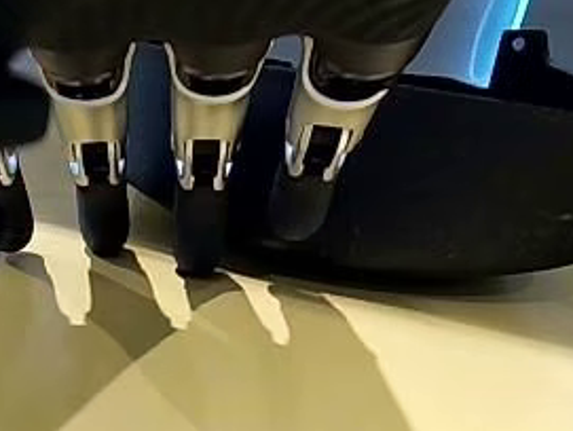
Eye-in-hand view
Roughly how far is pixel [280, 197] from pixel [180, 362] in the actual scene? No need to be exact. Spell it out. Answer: five centimetres
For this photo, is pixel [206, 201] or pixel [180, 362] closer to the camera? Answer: pixel [180, 362]
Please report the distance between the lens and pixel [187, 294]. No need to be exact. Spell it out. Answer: eighteen centimetres
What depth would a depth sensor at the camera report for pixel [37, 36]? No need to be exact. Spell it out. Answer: seven centimetres
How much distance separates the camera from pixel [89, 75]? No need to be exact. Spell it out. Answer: fifteen centimetres
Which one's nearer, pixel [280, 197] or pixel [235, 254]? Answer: pixel [280, 197]
